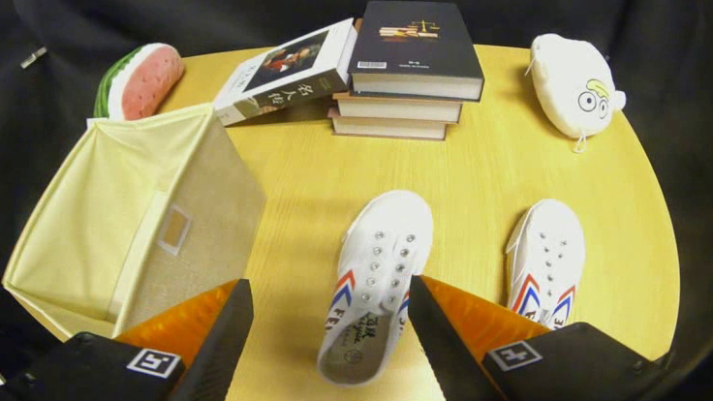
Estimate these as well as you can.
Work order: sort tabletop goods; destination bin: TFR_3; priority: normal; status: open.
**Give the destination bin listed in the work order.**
The destination bin is TFR_3.

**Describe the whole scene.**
A pair of white canvas shoes with red and blue stripes sits on a yellowish wooden table, with an open cream fabric box to the left. Several thick books are piled at the back, between a watermelon-patterned plush item and a white plush with a cartoon face. Two dark gripper fingers with orange inner parts reach in from the bottom of the picture.

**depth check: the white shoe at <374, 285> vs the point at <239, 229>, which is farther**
point at <239, 229>

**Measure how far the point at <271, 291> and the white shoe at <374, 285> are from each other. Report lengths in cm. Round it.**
13

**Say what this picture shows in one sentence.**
The picture shows a gripper's view of a wooden table holding white sneakers, books, a fabric box and two plush items.

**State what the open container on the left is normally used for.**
It is normally used for storing and organizing household items.

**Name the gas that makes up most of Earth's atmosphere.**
Nitrogen makes up most of Earth's atmosphere.

